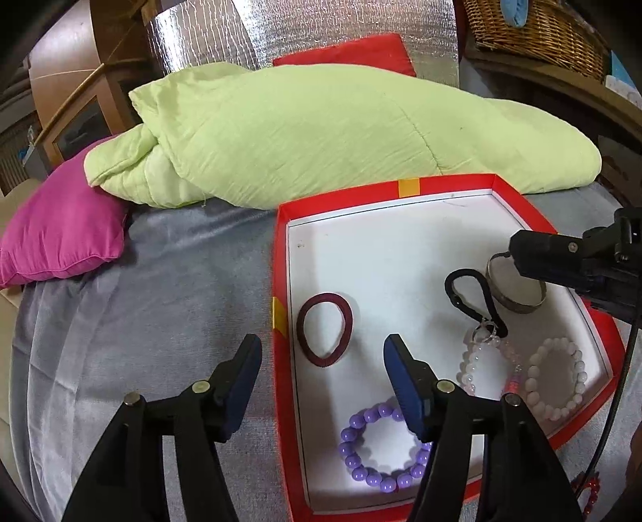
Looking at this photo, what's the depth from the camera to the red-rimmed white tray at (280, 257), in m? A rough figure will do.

about 0.21 meters

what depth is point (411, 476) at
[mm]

about 100 millimeters

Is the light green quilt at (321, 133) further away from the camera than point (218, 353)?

yes

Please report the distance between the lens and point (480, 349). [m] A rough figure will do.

about 0.14 meters

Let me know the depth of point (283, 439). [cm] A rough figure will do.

about 11 centimeters

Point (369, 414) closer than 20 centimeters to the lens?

yes

